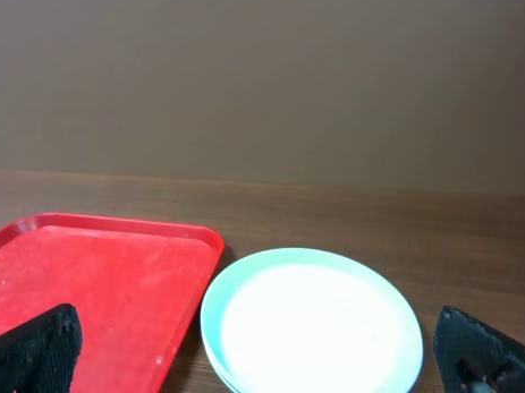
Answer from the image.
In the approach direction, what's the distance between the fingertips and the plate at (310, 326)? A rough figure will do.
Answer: 7 in ahead.
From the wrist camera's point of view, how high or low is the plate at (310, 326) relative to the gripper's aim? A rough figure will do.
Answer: That's 7 in down, gripper frame.
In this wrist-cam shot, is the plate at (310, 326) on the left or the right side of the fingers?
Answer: From what I can see, right.
